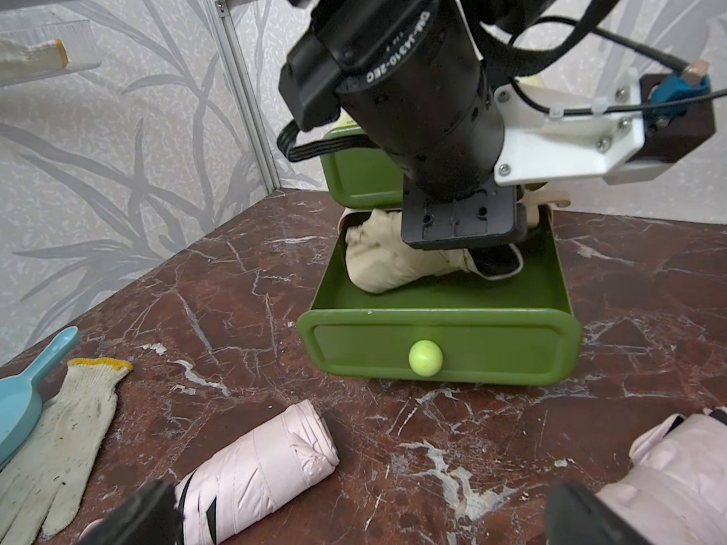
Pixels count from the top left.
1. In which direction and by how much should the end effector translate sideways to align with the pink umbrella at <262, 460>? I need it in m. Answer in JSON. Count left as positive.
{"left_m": 0.079}
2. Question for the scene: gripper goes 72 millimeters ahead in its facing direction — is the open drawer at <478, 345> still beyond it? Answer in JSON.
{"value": true}
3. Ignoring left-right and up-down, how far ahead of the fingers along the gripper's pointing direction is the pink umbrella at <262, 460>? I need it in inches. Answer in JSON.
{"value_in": 5.9}
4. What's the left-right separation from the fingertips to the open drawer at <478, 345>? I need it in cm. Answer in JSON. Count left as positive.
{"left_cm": -8.1}
